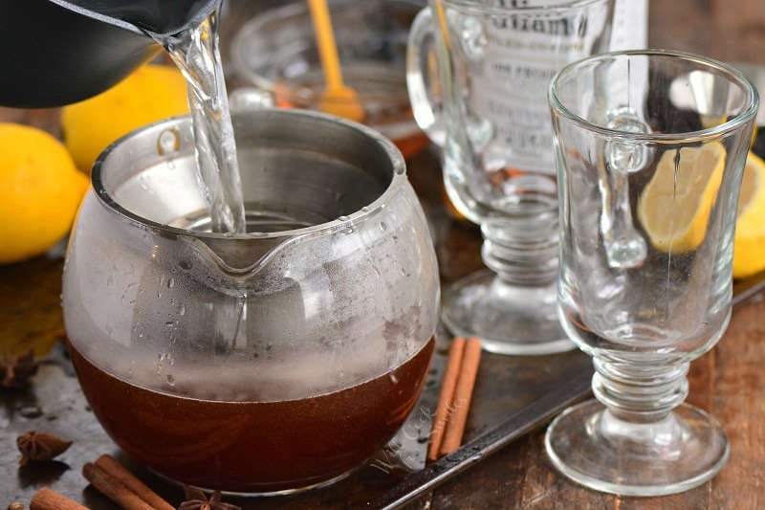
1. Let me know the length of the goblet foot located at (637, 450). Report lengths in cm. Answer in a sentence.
The longest visible dimension of the goblet foot located at (637, 450) is 6.4 cm.
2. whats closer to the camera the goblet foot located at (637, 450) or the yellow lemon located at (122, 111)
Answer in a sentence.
Looking at the goblet foot located at (637, 450) and the yellow lemon located at (122, 111), what sits nearer the lens is the goblet foot.
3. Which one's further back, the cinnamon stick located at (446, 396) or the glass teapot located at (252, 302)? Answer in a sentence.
In terms of distance to the camera, between the cinnamon stick located at (446, 396) and the glass teapot located at (252, 302) the larger belongs to the cinnamon stick.
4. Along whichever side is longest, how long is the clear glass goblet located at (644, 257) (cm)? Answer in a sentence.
The estimate for the length of the clear glass goblet located at (644, 257) is 15.3 cm.
